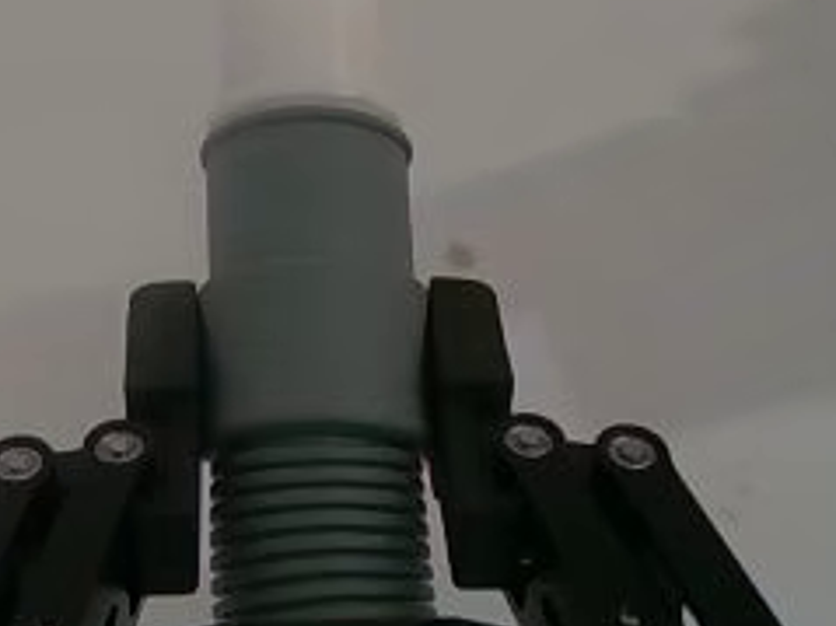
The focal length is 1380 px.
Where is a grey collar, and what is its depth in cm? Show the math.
Position in the image: (309, 215)
Opposite edges: (212, 360), (422, 354)
Span in the image = √((422 - 212)² + (360 - 354)²) = 210 px
Actual span ≈ 2.2 cm
Depth = focal length · actual span / span in the image = 1380 · 2.2 / 210 = 14.5 cm
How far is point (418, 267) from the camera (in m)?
0.257
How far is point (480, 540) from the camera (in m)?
0.139
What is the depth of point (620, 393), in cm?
24.1
